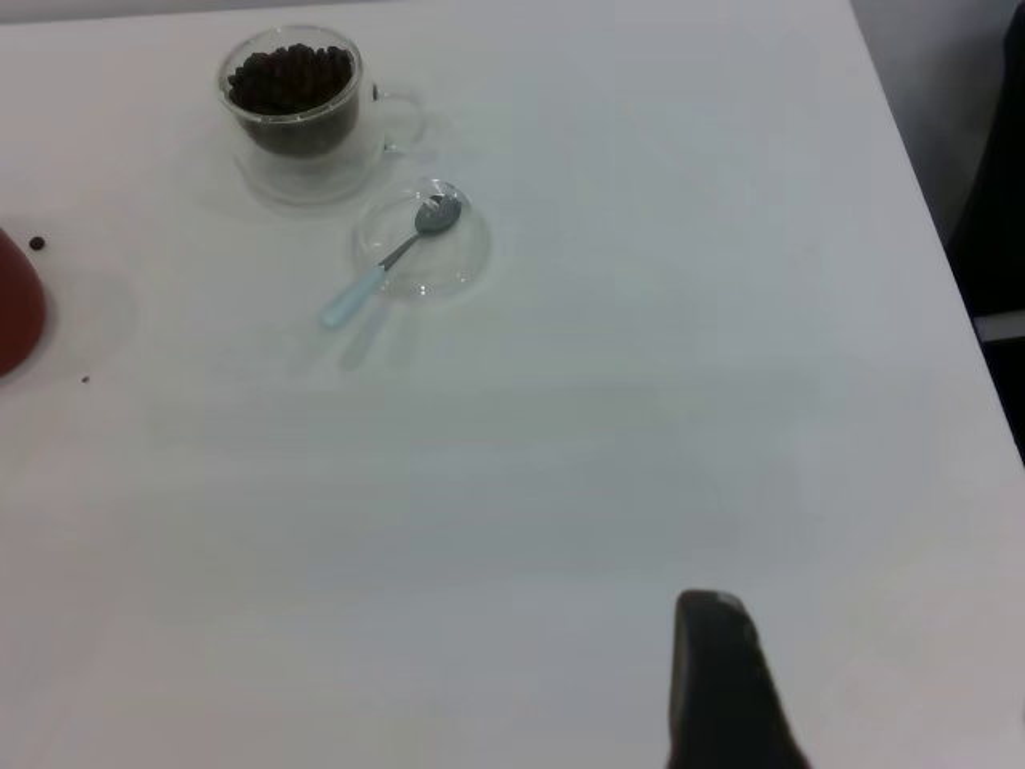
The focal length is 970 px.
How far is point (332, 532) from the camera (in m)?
0.50
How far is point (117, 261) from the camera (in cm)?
60.1
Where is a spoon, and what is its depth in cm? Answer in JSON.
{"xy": [439, 212], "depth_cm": 61.2}
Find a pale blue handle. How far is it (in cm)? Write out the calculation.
Pixel: (349, 300)
Edge pixels: (323, 326), (385, 271)
Size in the image = √((385 − 323)² + (326 − 271)²) = 83 px
Real size ≈ 5.1 cm
Distance from the camera = focal length × real size / size in the image = 970 × 5.1 / 83 = 59.6 cm
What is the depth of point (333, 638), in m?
0.47
